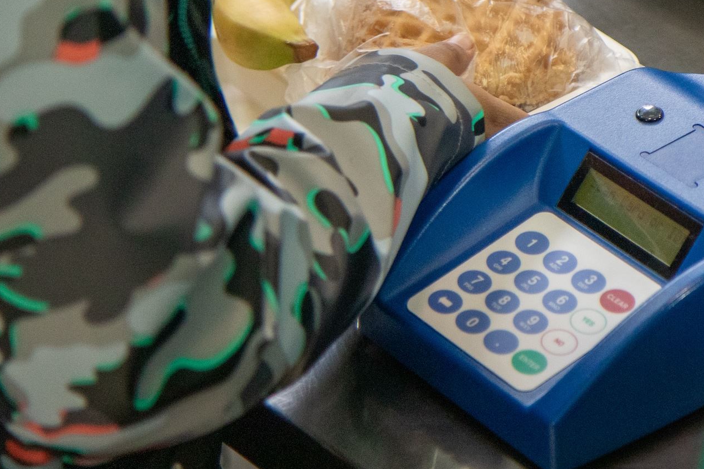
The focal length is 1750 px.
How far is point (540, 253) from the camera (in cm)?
95.1
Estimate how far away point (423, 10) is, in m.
1.09
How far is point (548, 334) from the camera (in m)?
0.91
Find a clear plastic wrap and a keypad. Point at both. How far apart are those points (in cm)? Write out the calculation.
Clear plastic wrap: pixel (442, 9), depth ≈ 110.2 cm
Keypad: pixel (533, 300), depth ≈ 92.6 cm
Difference across the image ≈ 16.3 cm
Depth difference = 110.2 − 92.6 = 17.6 cm
Straight-line distance = √(difference across the image² + depth difference²) = √(16.3² + 17.6²) = 24.0 cm
